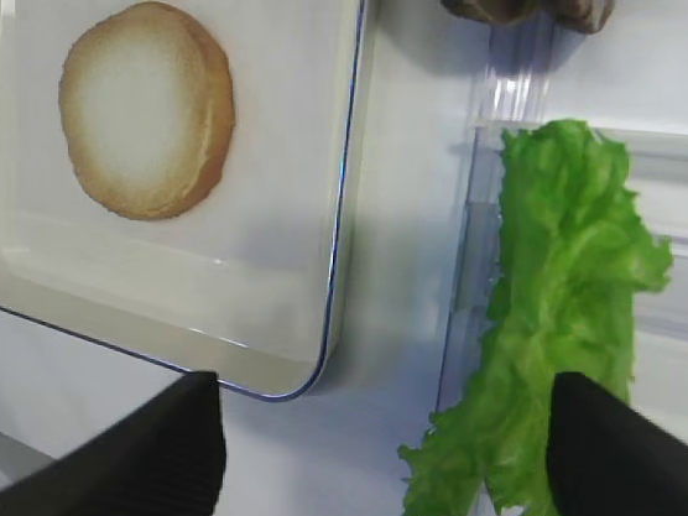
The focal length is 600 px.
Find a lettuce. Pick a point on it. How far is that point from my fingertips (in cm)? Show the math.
Where the fingertips would meet: pixel (388, 402), depth ~ 12.2 cm
Lettuce: pixel (566, 322), depth ~ 14.7 cm
Ahead = object depth - fingertip depth = 14.7 - 12.2 = 2.5 cm
Right of the fingertips ~ 4.3 cm
Down from the fingertips ~ -1.4 cm
Total distance = sqrt(ahead**2 + right**2 + down**2) = sqrt(2.5**2 + 4.3**2 + (-1.4)**2) = 5.2 cm
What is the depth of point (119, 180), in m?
0.284
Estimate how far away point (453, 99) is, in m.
0.230
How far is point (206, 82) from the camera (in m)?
0.257
